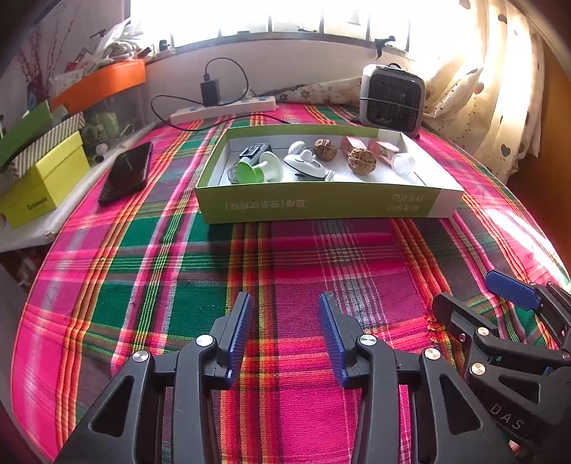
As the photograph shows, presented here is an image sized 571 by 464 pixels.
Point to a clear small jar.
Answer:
[403,163]

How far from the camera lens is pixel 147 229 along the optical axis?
17.6 cm

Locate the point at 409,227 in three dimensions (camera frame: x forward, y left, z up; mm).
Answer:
(173, -110, 13)

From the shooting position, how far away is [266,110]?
0.44 meters

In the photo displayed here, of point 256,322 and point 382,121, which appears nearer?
point 256,322

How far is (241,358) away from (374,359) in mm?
52

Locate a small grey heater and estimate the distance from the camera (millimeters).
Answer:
(391, 98), 289 millimeters

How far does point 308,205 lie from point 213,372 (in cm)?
13.1

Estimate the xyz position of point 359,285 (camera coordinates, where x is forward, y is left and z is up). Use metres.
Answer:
(0.136, -0.048, -0.027)

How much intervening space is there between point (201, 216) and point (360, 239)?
0.446 ft

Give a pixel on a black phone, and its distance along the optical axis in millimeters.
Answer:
[127,171], 245 millimeters

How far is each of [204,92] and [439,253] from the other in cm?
54.2

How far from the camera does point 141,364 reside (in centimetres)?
5.8

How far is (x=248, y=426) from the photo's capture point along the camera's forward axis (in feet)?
0.26

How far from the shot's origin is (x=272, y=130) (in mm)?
253

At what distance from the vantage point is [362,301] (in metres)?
0.13

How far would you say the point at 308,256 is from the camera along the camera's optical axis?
6.02 inches

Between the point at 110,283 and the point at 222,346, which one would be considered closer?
the point at 222,346

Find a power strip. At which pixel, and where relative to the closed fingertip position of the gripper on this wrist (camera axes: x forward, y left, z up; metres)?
(223, 109), offset (0.292, 0.141, 0.340)

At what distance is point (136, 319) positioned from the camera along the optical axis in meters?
0.12

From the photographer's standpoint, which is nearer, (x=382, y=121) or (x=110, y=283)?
(x=110, y=283)
